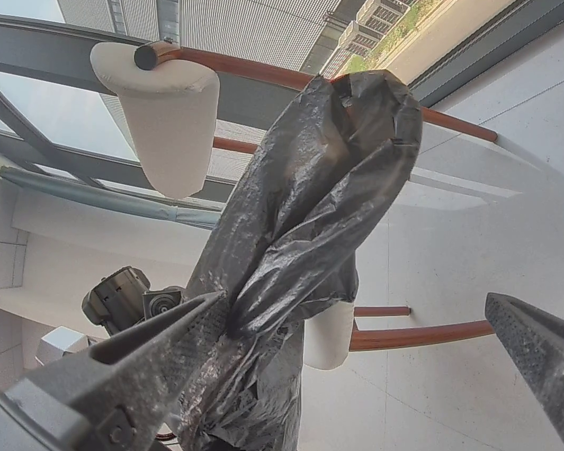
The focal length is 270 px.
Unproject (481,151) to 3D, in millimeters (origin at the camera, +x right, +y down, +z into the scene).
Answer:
(462, -158, 512)

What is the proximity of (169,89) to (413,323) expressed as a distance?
772 mm

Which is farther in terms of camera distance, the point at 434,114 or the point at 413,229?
the point at 413,229

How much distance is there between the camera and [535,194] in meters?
0.373

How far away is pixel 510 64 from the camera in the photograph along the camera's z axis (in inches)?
16.19

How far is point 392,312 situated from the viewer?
2.416ft

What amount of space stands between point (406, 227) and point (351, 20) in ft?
1.996

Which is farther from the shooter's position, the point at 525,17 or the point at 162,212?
the point at 162,212

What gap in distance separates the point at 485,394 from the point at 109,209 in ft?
10.701

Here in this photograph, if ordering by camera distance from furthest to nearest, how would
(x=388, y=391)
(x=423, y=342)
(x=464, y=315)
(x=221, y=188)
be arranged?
(x=221, y=188)
(x=388, y=391)
(x=464, y=315)
(x=423, y=342)

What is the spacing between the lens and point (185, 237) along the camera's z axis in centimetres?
293.6

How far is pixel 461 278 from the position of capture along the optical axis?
1.808 feet

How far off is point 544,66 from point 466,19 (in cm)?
21.8

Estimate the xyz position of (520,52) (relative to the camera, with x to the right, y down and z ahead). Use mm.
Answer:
(526, -377, 379)

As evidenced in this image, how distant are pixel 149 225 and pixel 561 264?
3.145 metres

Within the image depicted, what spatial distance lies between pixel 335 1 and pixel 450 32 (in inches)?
11.80

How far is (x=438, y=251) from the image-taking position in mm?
631

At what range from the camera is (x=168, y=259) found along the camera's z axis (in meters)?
2.815

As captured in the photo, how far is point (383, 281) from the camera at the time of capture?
0.869 m

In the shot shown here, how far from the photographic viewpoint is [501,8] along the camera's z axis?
0.350 meters

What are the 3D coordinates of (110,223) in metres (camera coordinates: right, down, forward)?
(-1.781, 0.040, 2.773)

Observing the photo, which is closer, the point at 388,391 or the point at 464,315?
the point at 464,315

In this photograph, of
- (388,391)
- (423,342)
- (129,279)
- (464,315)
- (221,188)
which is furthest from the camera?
(221,188)
